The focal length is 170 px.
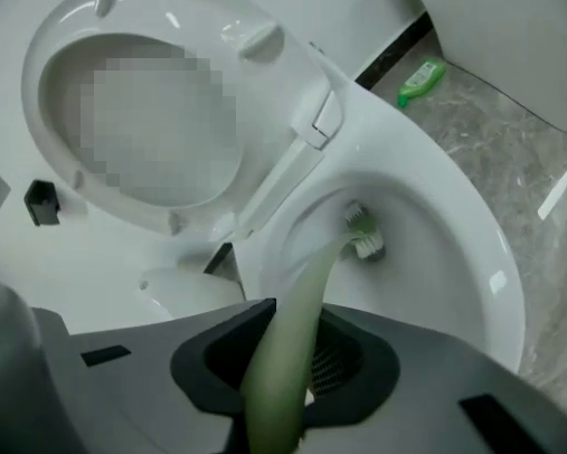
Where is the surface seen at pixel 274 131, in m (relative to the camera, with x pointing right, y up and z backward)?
(-0.011, 0.116, -0.186)

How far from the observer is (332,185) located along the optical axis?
0.22 m

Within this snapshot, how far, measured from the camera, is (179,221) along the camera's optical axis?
10.43 inches

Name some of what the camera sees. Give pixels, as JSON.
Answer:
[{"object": "toilet bowl", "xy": [465, 254]}]

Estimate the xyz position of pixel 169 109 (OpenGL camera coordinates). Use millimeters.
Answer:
(-155, 155, -172)

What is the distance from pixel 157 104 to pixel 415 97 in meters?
0.73

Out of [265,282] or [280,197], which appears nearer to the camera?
[280,197]

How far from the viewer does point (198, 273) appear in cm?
88.7

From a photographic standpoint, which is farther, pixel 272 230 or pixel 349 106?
pixel 272 230

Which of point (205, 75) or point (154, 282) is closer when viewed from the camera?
point (205, 75)

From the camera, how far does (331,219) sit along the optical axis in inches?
13.40

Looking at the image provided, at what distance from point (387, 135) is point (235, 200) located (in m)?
0.22

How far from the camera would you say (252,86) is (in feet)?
0.46

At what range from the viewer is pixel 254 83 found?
0.451 ft

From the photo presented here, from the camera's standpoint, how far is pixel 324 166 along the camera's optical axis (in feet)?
0.70

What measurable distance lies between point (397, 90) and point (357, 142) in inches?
22.94

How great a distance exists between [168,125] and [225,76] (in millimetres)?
128

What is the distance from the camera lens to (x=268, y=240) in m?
0.29
